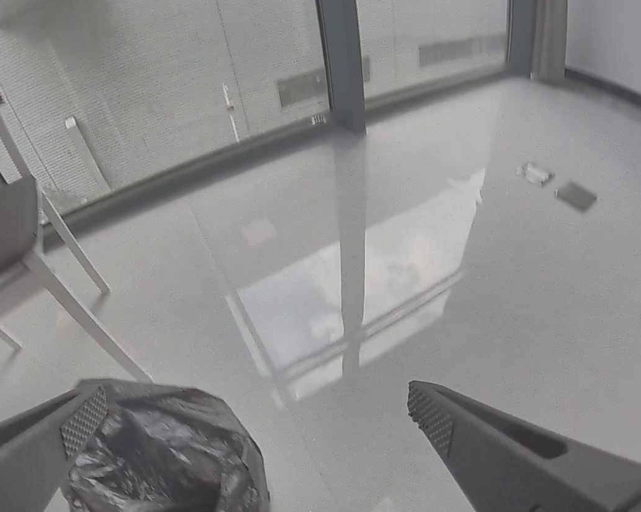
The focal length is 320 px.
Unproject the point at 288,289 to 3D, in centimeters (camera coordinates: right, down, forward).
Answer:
(-7.7, 8.3, 79.2)

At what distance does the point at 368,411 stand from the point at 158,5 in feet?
4.27

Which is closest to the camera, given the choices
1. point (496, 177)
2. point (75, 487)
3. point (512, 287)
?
point (75, 487)

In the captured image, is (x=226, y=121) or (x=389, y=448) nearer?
(x=389, y=448)

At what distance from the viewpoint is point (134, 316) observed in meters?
0.75

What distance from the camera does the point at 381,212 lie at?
3.181ft

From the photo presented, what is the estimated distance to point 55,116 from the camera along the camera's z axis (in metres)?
0.80

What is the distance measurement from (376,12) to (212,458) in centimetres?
160.8

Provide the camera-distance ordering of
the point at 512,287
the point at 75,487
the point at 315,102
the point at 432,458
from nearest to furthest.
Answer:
the point at 75,487
the point at 432,458
the point at 512,287
the point at 315,102

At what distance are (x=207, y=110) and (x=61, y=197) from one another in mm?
682

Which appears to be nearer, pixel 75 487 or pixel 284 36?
pixel 75 487

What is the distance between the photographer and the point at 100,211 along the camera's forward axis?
104.6 cm

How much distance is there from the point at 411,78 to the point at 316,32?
1.983 feet

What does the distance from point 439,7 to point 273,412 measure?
6.101 feet

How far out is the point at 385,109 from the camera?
4.760ft

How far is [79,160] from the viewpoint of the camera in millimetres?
935

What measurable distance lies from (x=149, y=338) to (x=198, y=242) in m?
0.35

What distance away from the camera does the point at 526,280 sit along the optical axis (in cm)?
74.1

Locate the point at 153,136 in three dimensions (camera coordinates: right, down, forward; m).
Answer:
(-0.624, -0.454, 1.051)

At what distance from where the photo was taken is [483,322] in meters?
0.68

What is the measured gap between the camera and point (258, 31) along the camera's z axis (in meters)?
1.03

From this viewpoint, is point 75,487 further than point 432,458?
No

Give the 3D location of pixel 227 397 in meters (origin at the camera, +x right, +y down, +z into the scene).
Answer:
(-0.178, 0.290, 0.603)
